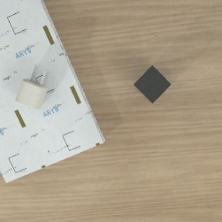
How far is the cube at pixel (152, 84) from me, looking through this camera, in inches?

about 14.9in

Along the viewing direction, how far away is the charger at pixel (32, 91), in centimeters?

about 38.1cm

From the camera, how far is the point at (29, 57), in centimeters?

about 40.6cm

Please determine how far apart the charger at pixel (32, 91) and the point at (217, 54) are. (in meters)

about 0.204m

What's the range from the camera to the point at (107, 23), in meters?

about 0.407m

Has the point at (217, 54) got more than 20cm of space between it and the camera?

yes

